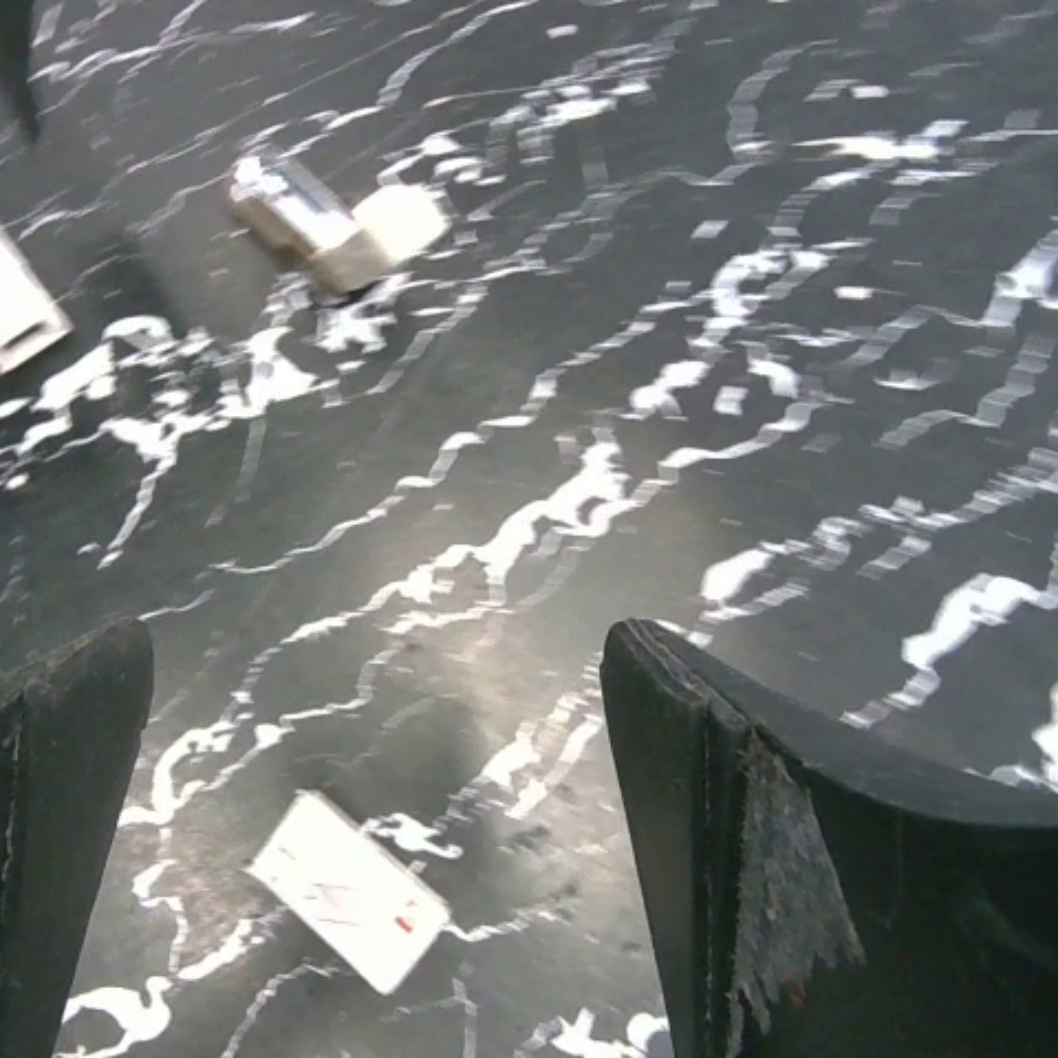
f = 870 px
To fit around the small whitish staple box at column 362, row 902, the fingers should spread 3.0 cm.
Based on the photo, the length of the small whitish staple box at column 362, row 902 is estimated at 5.7 cm.
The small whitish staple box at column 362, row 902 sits 25.5 cm from the camera.
